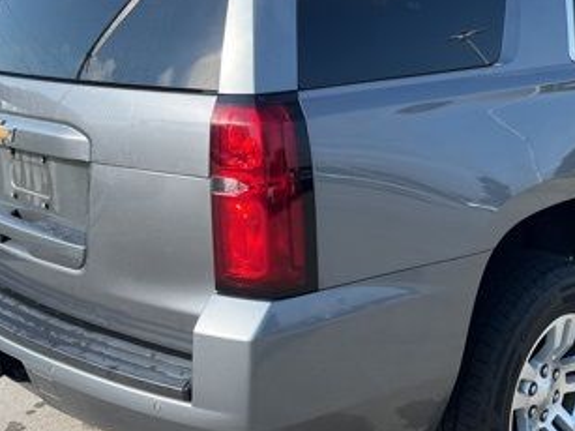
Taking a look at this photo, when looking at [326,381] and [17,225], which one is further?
[17,225]

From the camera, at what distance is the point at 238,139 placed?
2.03 m

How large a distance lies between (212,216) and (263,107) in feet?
0.91

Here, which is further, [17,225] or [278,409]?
[17,225]

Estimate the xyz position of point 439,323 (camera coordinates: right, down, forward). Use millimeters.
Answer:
(392, 278, 2331)

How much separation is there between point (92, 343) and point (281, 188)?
2.50 feet

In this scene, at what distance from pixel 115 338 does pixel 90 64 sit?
713 millimetres

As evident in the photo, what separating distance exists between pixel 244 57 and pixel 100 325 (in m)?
0.88

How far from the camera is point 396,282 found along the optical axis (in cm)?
223

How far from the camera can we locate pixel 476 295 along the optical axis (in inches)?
96.9

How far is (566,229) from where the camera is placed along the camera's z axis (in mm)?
2991

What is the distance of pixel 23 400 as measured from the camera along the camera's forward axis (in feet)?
12.6

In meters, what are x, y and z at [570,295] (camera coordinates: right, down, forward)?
(0.84, 0.24, 2.64)

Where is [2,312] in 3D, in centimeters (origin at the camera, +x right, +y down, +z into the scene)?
(-82, 28, 280)

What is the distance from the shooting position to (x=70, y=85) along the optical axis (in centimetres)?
244

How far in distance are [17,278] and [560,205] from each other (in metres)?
1.64

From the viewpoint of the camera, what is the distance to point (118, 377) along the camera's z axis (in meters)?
2.33

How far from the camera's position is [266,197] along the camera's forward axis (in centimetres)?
204

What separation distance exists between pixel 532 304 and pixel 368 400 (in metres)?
0.59

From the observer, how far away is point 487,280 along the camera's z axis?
2597mm
